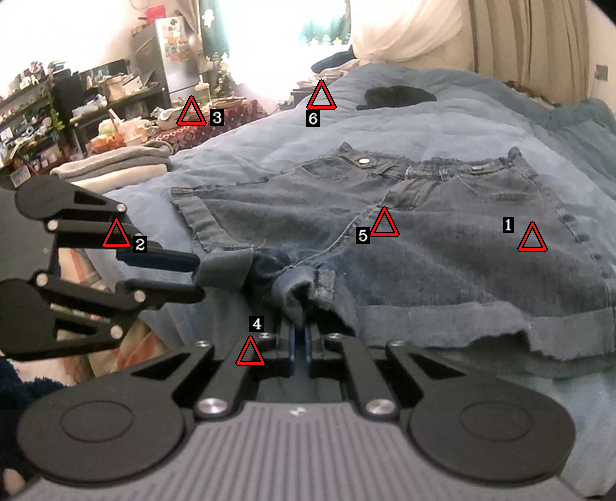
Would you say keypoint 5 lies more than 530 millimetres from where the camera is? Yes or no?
No.
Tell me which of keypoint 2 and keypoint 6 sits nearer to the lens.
keypoint 2
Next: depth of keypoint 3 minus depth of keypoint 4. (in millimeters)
1276
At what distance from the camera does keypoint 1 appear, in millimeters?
190
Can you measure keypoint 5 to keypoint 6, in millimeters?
1135
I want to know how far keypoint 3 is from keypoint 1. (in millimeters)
1635
